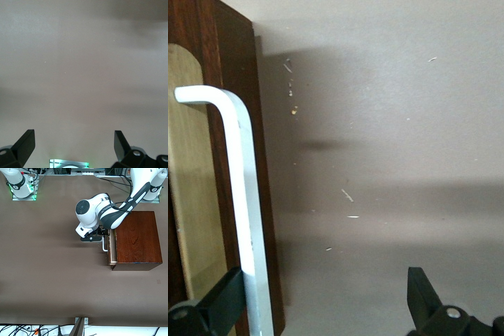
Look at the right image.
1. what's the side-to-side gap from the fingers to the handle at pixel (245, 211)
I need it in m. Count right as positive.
-0.040
